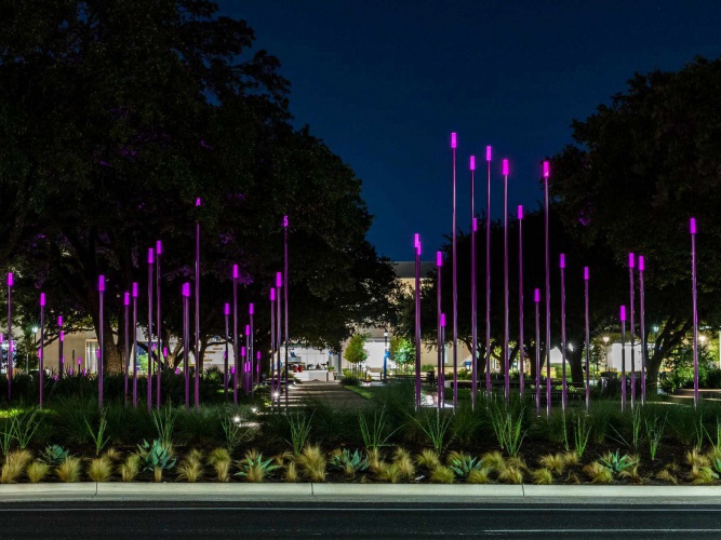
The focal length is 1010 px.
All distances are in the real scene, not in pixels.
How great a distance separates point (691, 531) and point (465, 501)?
128 inches

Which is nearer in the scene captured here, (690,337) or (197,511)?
(197,511)

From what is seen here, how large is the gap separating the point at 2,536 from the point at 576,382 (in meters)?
39.0

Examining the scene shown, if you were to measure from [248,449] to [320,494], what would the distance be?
1.99m

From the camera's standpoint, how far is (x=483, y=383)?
156ft

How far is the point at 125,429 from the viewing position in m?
15.4

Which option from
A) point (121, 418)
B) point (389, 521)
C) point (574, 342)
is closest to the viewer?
point (389, 521)

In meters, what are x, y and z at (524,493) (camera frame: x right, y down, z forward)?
(2.16, 2.94, 13.35)

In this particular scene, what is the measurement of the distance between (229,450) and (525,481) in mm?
4289

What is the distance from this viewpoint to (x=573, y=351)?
4902 centimetres

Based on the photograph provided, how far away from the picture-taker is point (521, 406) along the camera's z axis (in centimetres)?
1663

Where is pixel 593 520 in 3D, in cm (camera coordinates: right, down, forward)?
(257, 276, 1119)

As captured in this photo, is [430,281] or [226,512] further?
[430,281]

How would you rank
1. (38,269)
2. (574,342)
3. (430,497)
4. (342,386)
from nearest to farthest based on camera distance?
(430,497) → (38,269) → (574,342) → (342,386)

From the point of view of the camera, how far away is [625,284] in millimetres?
41682

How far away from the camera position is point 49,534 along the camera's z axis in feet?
32.8

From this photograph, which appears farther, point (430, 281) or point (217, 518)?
point (430, 281)

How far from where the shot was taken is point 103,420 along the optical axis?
15.0m

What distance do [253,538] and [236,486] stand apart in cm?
360

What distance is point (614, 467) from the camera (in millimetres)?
14013

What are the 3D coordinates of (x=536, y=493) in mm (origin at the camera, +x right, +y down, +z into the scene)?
(2316, 2934, 13339)

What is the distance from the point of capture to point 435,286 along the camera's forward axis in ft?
180

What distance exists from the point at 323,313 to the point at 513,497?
3532 centimetres
